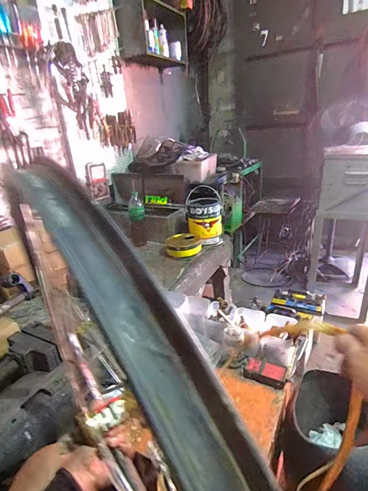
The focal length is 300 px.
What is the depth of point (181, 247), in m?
1.372
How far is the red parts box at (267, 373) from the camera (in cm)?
78.5
